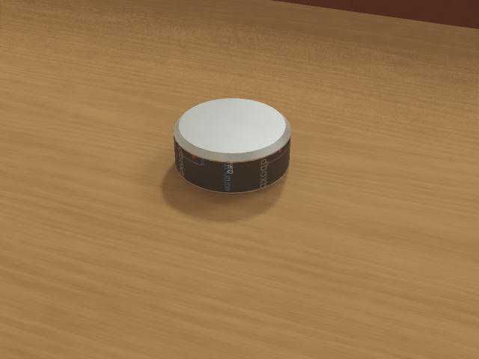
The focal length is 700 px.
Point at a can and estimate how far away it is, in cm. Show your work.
Position in the image: (232, 146)
Edges: (174, 146), (290, 146)
Span in the image = 290 - 174 = 116 px
True span ≈ 8.1 cm
Distance = focal length × true span / span in the image = 700 × 8.1 / 116 = 48.9 cm
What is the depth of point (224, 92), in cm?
61.9
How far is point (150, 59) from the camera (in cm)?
67.3
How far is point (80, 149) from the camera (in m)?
0.543
